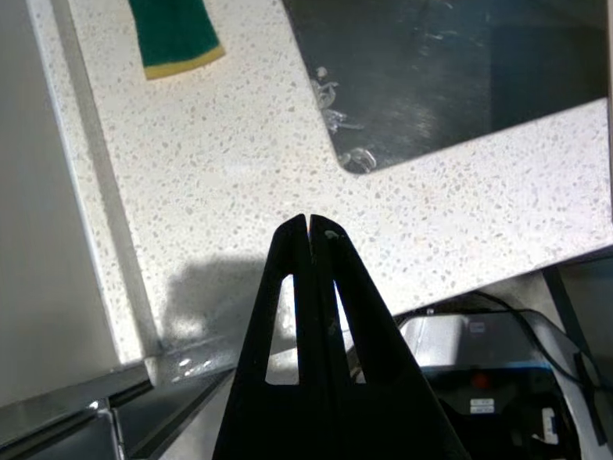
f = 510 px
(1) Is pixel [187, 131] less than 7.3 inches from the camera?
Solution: no
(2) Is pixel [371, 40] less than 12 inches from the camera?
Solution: no
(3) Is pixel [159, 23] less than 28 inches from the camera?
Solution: yes
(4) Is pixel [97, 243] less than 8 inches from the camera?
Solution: no
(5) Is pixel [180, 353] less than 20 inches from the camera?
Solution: yes
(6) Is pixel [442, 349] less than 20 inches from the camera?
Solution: no
